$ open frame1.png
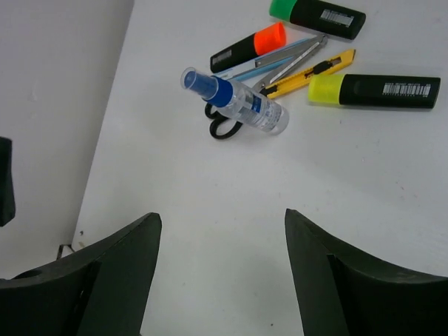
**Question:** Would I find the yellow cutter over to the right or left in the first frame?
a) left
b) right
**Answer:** b) right

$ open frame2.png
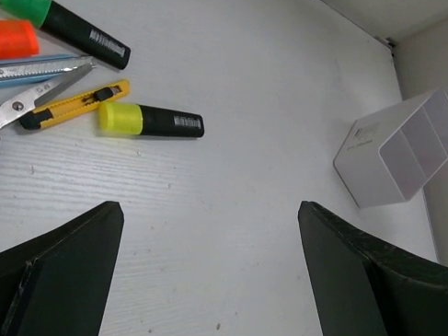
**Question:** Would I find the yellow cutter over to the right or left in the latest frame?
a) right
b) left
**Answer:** b) left

